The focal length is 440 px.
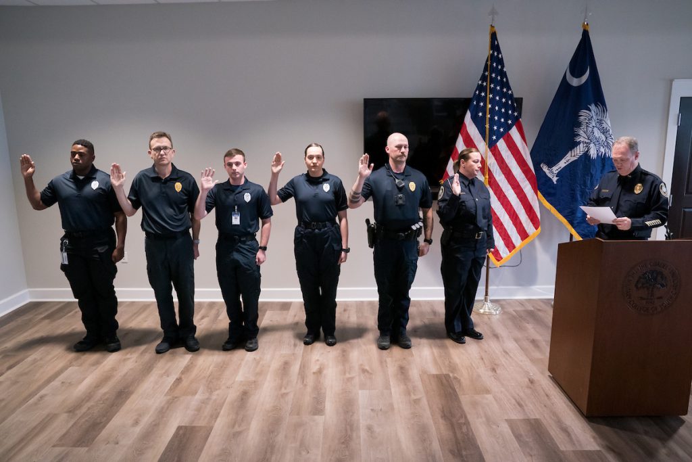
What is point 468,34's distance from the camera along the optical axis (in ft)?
13.8

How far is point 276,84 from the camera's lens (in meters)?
4.30

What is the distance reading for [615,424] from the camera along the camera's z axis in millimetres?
2434

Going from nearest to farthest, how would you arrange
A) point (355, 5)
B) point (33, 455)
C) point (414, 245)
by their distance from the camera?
point (33, 455), point (414, 245), point (355, 5)

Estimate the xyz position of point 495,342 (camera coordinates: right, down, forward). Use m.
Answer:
(1.19, 0.89, 3.54)

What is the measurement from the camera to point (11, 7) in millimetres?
4180

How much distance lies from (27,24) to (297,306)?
373 centimetres

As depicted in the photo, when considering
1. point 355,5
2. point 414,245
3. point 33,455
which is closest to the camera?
point 33,455

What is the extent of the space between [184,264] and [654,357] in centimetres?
304

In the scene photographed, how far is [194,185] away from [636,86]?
416cm

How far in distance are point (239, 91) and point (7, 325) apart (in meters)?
3.01

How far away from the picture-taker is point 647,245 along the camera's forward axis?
7.56ft

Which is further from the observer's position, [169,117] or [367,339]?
[169,117]

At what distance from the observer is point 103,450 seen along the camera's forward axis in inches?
89.4

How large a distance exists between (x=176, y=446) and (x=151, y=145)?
1.97m

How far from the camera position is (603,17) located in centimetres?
417

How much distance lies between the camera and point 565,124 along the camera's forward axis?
159 inches

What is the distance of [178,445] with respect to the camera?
2312 millimetres

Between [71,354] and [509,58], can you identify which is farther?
[509,58]

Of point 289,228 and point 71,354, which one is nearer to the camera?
point 71,354

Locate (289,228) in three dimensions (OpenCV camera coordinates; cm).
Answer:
(-57, -2, 451)

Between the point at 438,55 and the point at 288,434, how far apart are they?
3.53 m

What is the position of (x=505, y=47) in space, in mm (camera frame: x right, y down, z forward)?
(1526, -1755, 4230)
